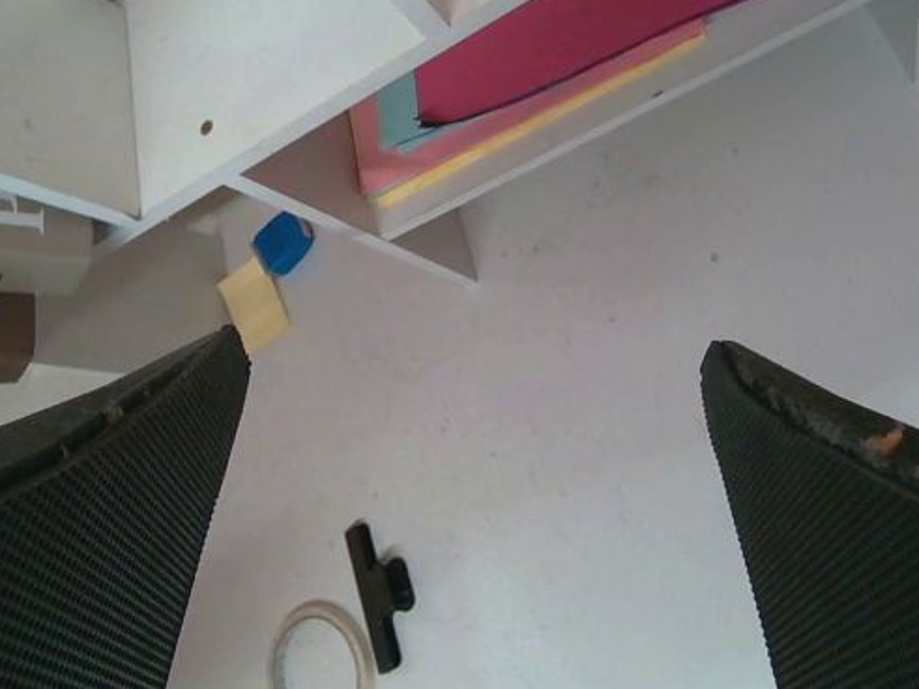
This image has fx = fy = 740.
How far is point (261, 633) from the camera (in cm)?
57.6
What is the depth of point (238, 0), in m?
0.36
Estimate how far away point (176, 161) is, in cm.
36.0
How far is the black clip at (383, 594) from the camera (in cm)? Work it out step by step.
Actual size ≈ 3.9 cm
Edge pixels: (362, 600), (413, 588)
Size in the image = √((413 − 362)² + (600 − 588)²) = 52 px
Depth = focal length × actual size / size in the image = 740 × 3.9 / 52 = 55.5 cm
